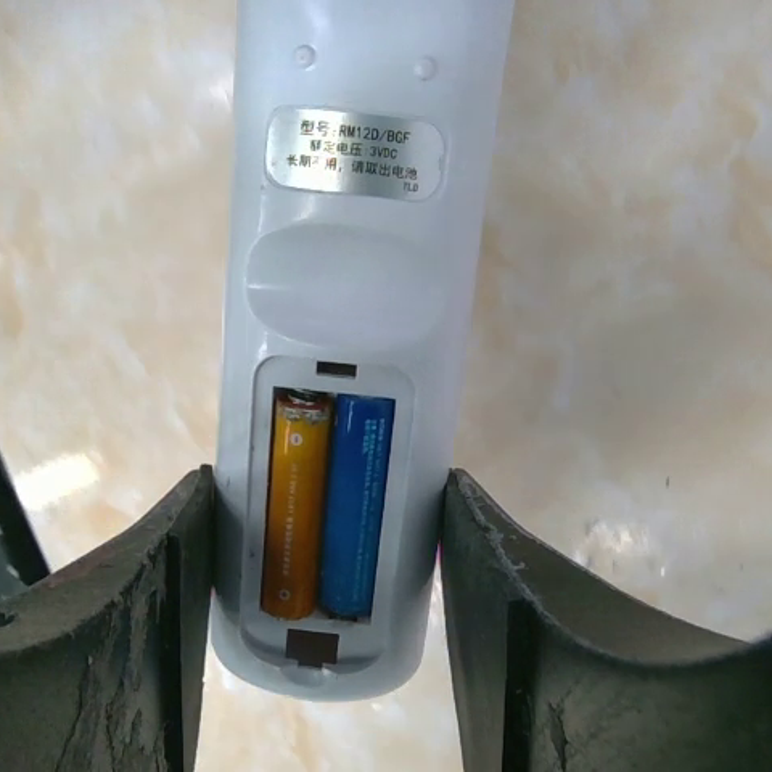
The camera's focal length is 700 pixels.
how wide the blue battery seen at (362,430) is in centimeters? Leave out the unit. 1.0
Quick one: depth of the blue battery seen at (362,430) in centimeters? Leave out the unit. 12.2
Estimate the physical length of the orange battery seen at (301,438) from the picture. [centimeters] Leave out the unit. 4.4
